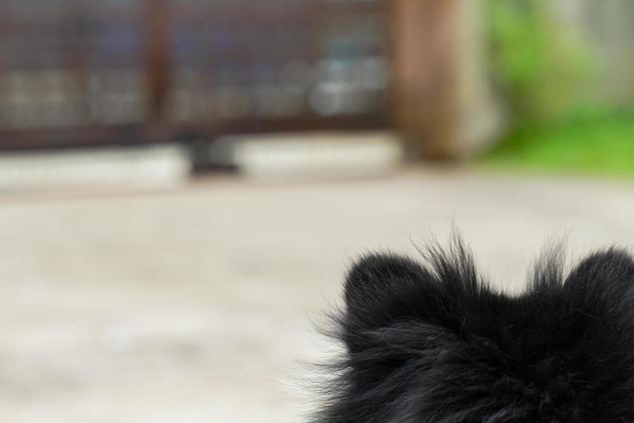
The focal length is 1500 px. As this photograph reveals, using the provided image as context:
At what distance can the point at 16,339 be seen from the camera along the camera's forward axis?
17.5ft

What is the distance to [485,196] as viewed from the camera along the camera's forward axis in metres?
8.18

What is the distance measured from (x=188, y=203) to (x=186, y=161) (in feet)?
4.89

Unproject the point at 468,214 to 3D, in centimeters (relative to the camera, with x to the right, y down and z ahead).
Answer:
(76, 2, 755)

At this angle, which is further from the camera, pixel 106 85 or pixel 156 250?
pixel 106 85

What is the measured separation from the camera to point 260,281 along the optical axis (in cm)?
616

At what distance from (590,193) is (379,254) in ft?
21.7

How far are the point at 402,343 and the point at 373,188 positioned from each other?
7271 mm

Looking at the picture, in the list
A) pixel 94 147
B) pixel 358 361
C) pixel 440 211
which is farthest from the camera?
pixel 94 147

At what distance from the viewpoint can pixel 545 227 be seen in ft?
23.2

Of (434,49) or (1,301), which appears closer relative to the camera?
(1,301)

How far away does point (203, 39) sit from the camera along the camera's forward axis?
31.7ft

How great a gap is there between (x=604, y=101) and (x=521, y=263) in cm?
545

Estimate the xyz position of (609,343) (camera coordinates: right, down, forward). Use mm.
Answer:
(298, 134, 1536)

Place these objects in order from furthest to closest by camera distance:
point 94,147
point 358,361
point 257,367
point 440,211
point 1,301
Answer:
point 94,147 > point 440,211 > point 1,301 > point 257,367 > point 358,361

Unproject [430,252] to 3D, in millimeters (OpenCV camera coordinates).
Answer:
(130, 47, 1717)

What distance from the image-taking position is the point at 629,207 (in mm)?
7586

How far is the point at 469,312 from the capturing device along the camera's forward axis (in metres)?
1.58

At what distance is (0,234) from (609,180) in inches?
136

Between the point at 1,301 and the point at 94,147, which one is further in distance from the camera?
the point at 94,147

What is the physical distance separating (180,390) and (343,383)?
9.72 ft

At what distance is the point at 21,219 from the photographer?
792 cm

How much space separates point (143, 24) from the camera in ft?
31.3
